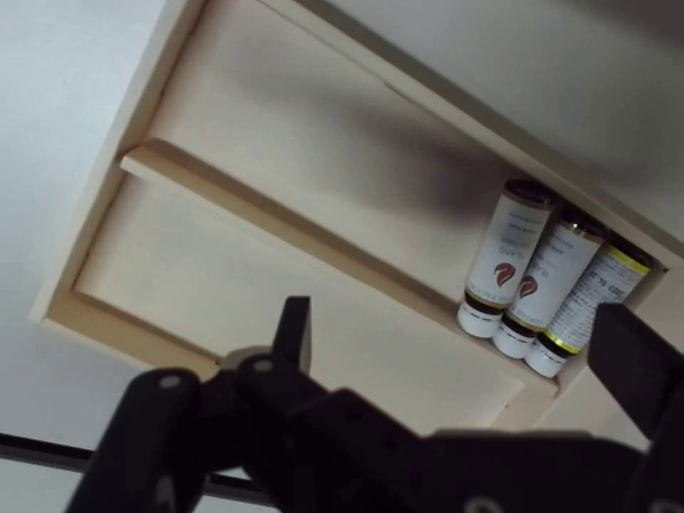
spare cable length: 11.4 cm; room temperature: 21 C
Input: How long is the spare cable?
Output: 11.4 cm
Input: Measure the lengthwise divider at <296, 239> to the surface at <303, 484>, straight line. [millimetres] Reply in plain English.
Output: In the real scene, the lengthwise divider at <296, 239> and the surface at <303, 484> are separated by 159 mm, point to point.
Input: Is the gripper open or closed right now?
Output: The gripper is open.
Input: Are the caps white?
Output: Yes, they are white.
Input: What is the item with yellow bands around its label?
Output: A small bottle
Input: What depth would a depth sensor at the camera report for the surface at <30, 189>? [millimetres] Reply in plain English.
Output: Looking through the camera, the surface at <30, 189> is about 241 mm away.
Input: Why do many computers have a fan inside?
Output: A fan moves air through the computer to keep its parts from overheating.
